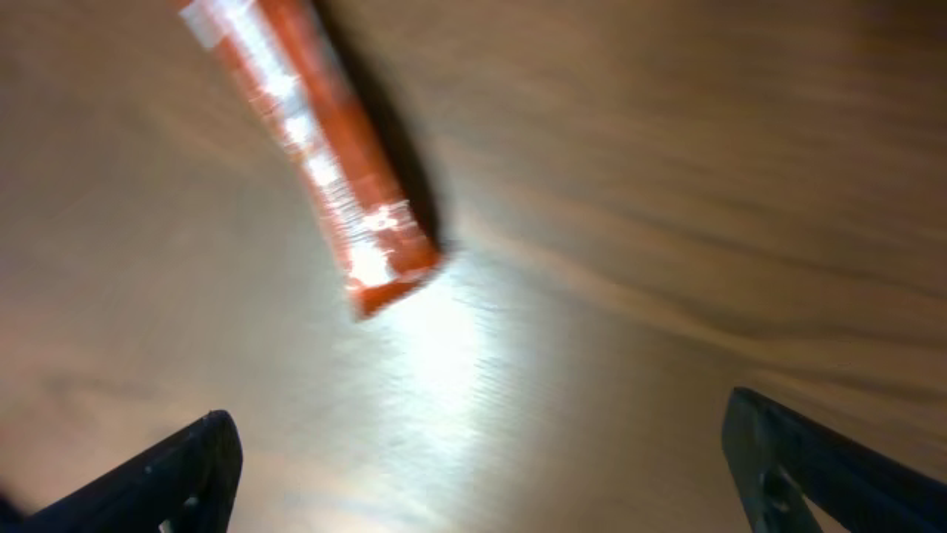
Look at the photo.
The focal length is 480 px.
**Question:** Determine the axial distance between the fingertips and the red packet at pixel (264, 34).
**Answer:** 16.2 cm

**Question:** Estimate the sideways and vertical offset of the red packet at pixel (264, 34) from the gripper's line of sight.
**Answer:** left by 9.2 cm, up by 7.6 cm

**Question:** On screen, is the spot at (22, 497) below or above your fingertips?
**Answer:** below

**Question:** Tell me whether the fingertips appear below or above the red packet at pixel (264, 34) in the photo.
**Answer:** below

